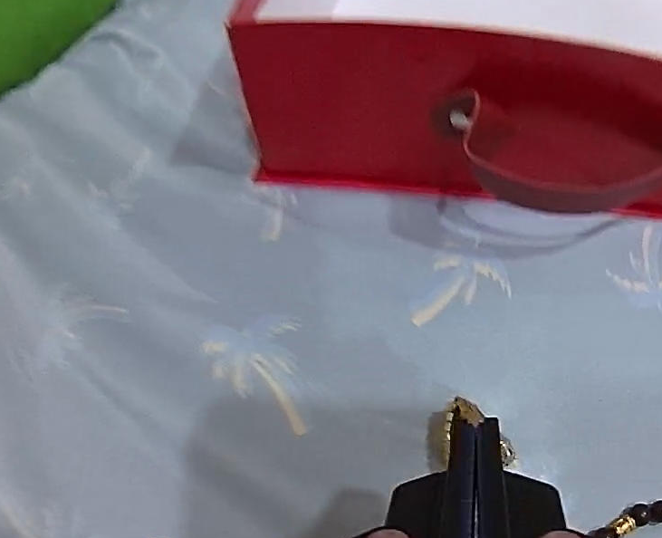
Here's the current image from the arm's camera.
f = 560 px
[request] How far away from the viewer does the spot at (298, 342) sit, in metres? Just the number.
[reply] 0.214
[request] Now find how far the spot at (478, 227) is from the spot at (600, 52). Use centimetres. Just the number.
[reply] 9.7
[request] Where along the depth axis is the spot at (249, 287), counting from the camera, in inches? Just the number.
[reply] 9.2
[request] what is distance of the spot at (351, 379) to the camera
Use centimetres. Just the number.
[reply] 20.2
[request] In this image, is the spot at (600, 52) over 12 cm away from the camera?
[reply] Yes
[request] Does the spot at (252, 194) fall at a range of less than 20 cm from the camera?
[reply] No
